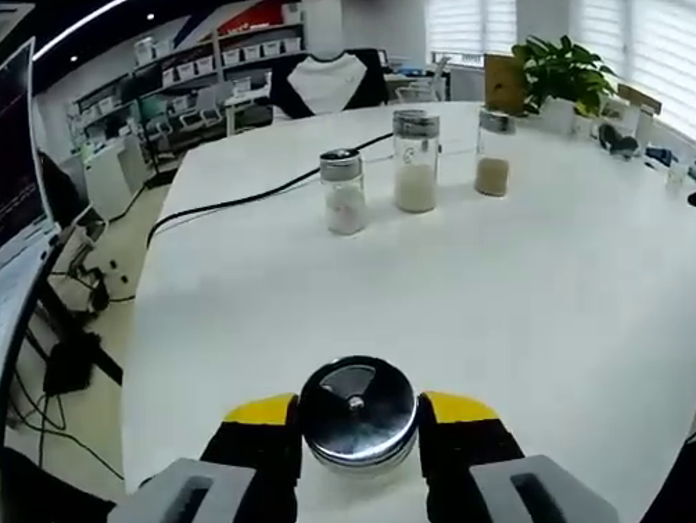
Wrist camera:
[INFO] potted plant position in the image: 562,76
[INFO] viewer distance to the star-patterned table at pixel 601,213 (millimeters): No star-patterned table in view
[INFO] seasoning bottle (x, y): 357,418
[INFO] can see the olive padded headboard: 0
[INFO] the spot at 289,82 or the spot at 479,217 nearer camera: spot at 479,217
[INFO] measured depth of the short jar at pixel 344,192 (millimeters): 306
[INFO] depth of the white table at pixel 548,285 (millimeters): 240
